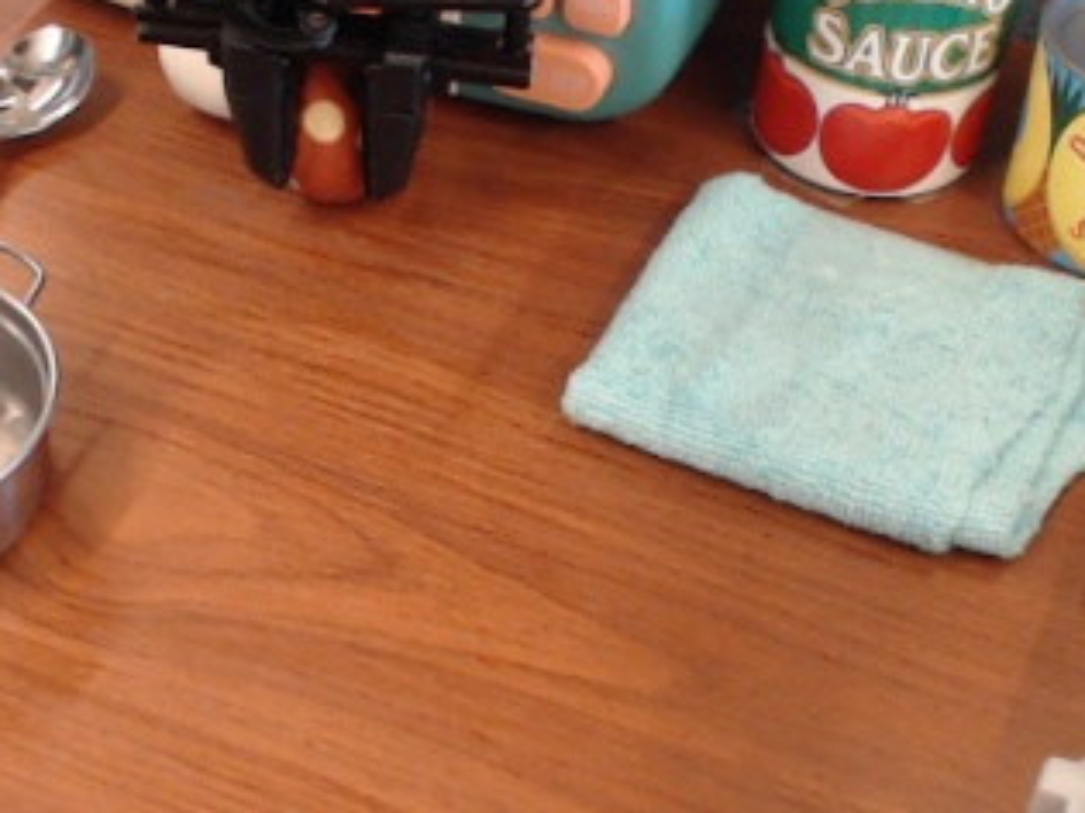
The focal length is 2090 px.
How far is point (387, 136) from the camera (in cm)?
53.4
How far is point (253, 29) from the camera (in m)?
0.514
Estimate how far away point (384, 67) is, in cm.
51.4
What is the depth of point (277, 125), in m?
0.535
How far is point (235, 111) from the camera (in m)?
0.533
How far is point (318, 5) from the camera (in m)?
0.501
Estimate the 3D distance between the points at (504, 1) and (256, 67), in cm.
6.4
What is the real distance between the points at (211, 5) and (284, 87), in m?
0.028
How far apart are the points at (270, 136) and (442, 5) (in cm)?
6.2
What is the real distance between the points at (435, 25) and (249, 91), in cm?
5.0
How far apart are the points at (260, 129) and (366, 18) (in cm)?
4.0
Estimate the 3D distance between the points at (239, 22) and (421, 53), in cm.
4.6
